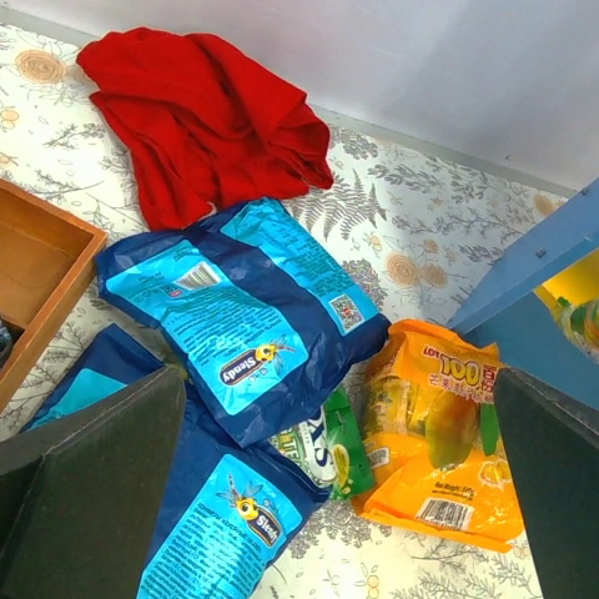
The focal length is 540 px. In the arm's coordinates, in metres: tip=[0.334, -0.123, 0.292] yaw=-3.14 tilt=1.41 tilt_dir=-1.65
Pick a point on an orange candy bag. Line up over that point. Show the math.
Orange candy bag: at (444, 493)
Going straight down, the gripper lands at: (164, 513)
Gap right in the image ≈ 0.194 m
Gap up in the image ≈ 0.021 m
Image right, in the arm's axes = (cos(yaw), sin(yaw)) = (cos(-3.14), sin(-3.14)) = (-1.000, -0.002)
Image up, in the arm's axes = (-sin(yaw), cos(yaw)) = (0.002, -1.000)
Move = gap right × image right + gap up × image up = 0.194 × (-1.000, -0.002) + 0.021 × (0.002, -1.000) = (-0.194, -0.021) m
Goal = tip + move = (0.334, -0.123) + (-0.194, -0.021) = (0.140, -0.144) m
Distance to move = √((-0.194)² + (-0.021)²) = 0.195 m
Lined up to begin with (within 0.02 m)? 0.195 ≥ 0.02, so no
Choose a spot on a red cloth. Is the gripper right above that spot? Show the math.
Red cloth: at (220, 130)
Going straight down, the gripper lands at: (164, 513)
Gap right in the image ≈ -0.013 m, ignoring height (the point only appears right of the landing spot because of the viewpoint)
Gap up in the image ≈ 0.314 m
Image right, in the arm's axes = (cos(yaw), sin(yaw)) = (cos(-3.14), sin(-3.14)) = (-1.000, -0.002)
Image up, in the arm's axes = (-sin(yaw), cos(yaw)) = (0.002, -1.000)
Move = gap right × image right + gap up × image up = -0.013 × (-1.000, -0.002) + 0.314 × (0.002, -1.000) = (0.014, -0.314) m
Goal = tip + move = (0.334, -0.123) + (0.014, -0.314) = (0.348, -0.437) m
Distance to move = √(0.014² + (-0.314)²) = 0.314 m
Lined up (within 0.02 m)? 0.314 ≥ 0.02, so no
